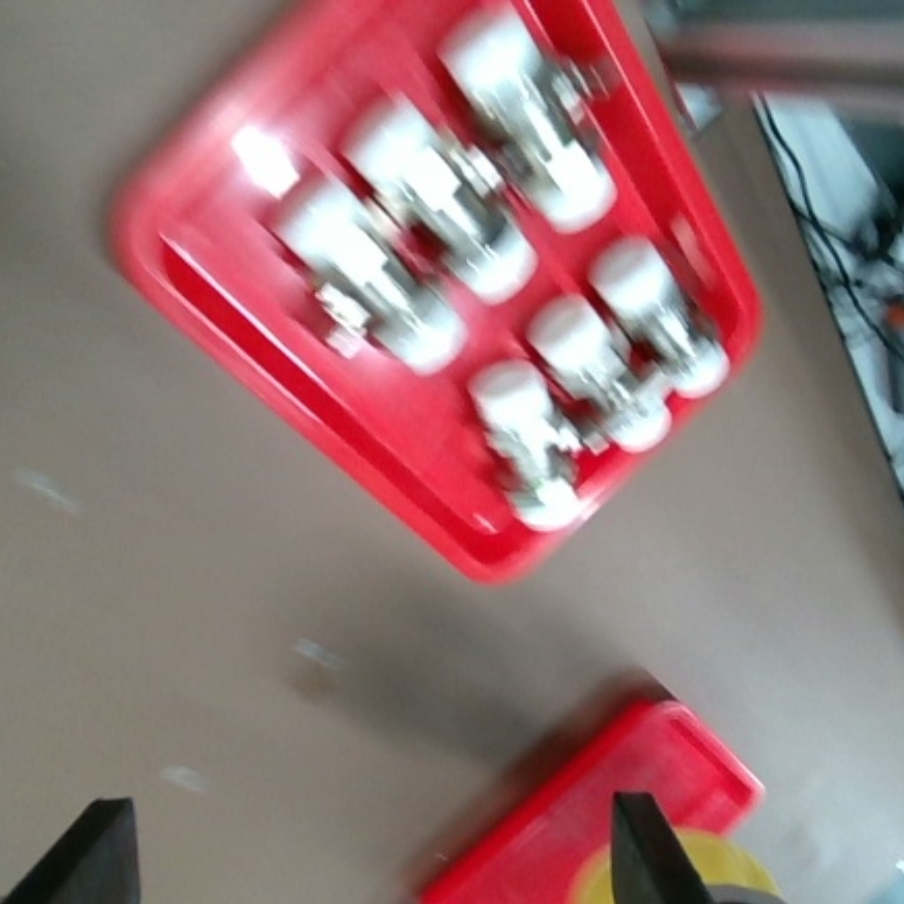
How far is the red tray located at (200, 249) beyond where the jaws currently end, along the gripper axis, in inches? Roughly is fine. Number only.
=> 10
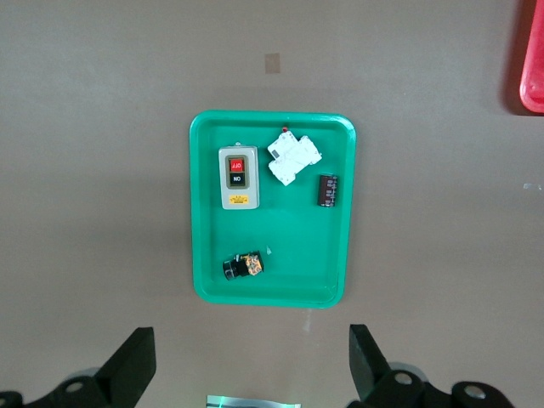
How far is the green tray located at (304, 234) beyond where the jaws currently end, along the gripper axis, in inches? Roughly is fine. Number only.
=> 16
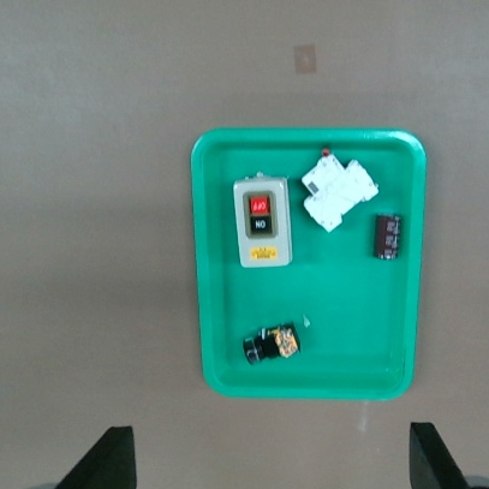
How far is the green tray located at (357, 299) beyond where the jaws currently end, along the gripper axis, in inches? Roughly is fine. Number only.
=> 17
